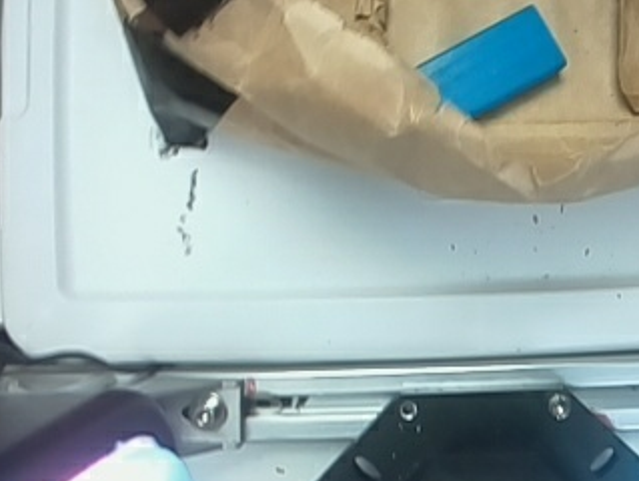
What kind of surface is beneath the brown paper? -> A white surface with a raised edge
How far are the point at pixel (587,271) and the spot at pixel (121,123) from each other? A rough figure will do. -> 21 centimeters.
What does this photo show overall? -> A crumpled brown paper bag or sheet with a blue rectangular block on it lies on a white, raised-edge surface with dark specks and smudges. Along the bottom are a metal rail, a black plate with screws, and a dark rounded object with a bright glow.
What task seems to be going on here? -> Possibly picking up or placing a block
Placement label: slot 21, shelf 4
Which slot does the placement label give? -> Slot 21
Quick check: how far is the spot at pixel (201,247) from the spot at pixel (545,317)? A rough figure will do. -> 15 centimeters.
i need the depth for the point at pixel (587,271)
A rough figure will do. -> 26 centimeters.
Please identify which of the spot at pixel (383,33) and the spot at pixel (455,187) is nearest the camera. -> The spot at pixel (455,187).
